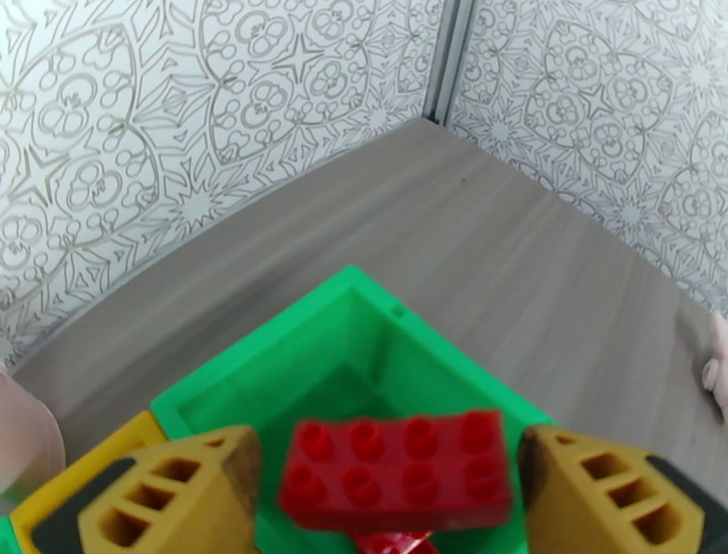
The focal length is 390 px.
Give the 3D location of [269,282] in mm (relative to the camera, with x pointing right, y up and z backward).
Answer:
(-82, -12, -273)

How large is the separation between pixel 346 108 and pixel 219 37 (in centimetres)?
18.2

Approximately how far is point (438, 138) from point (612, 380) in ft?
1.075

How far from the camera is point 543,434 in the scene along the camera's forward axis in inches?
3.20

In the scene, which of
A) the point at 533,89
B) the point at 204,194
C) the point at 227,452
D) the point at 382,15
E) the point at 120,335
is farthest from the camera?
the point at 533,89

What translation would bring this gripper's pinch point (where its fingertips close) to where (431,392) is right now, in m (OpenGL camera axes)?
(0.023, -0.015, -0.092)

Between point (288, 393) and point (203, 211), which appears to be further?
point (203, 211)

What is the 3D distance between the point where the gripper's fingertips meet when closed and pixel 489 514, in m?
0.032

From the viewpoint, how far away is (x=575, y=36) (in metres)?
0.333

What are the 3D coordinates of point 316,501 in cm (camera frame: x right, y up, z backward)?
(-1.7, -6.0, -8.1)

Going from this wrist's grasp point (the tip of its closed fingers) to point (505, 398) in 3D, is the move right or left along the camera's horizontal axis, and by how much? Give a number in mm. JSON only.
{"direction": "right", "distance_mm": 51}

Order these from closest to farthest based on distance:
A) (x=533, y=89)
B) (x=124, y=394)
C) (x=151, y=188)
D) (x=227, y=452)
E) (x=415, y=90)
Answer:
(x=227, y=452) < (x=124, y=394) < (x=151, y=188) < (x=533, y=89) < (x=415, y=90)

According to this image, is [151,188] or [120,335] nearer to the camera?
[120,335]

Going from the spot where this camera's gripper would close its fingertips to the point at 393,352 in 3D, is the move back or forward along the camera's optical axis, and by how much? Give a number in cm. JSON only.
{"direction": "forward", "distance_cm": 9.8}

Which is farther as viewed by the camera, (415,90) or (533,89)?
(415,90)

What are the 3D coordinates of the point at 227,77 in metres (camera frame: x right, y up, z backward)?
(-0.122, 0.148, -0.255)

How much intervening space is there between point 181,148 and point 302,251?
13.2 centimetres

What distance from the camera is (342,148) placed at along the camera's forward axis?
430mm

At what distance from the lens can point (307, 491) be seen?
0.081m

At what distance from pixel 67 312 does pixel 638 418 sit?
479 mm

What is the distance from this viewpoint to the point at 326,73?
334 mm

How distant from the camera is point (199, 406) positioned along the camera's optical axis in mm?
139

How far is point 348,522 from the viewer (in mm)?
84

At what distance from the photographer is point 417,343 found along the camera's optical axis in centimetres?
16.8

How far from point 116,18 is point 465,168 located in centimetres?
36.6

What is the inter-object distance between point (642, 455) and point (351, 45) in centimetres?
38.8

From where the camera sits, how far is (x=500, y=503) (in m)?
0.074
